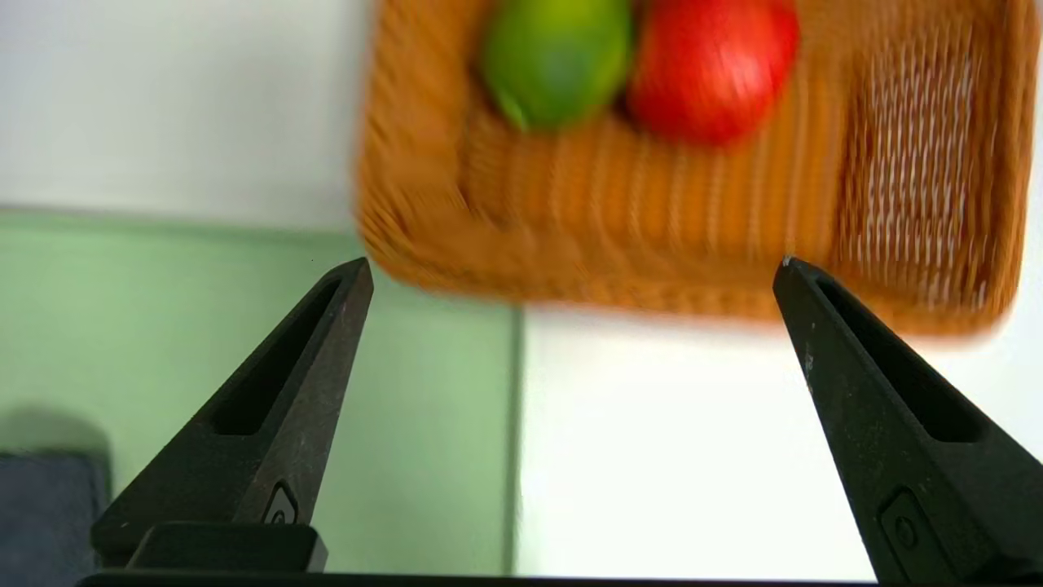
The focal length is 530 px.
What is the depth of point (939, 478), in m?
0.067
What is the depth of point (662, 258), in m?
0.279
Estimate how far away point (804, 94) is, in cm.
31.4
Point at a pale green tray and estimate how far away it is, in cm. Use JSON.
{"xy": [143, 302], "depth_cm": 27.7}
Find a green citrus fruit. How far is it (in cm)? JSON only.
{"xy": [559, 41], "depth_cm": 23.6}
